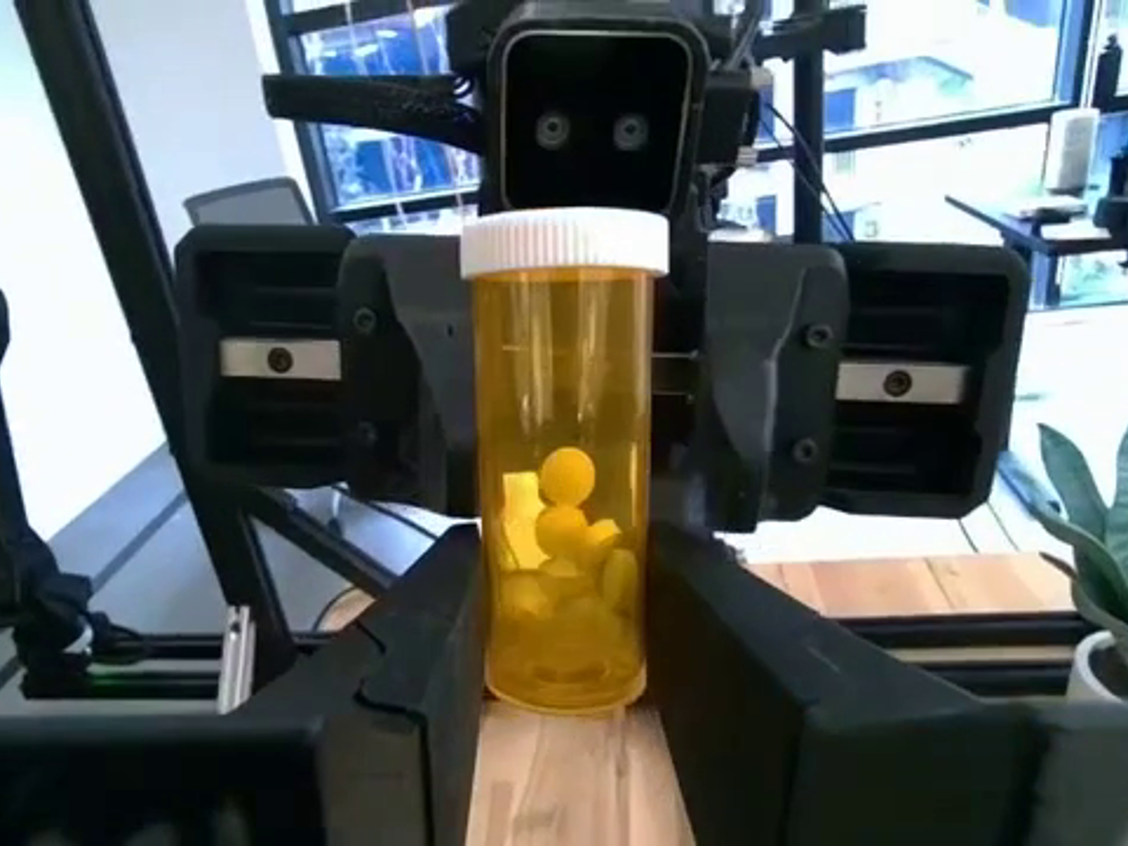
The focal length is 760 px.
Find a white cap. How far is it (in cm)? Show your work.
Pixel: (536, 238)
Endpoints: (461, 244), (667, 239)
Size in pixels = √((667 − 461)² + (244 − 239)²) = 206 px
True size ≈ 2.6 cm
Depth = focal length × true size ÷ size in pixels = 760 × 2.6 ÷ 206 = 9.6 cm
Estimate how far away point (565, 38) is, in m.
0.147
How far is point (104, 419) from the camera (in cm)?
315.1
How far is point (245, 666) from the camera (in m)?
0.649
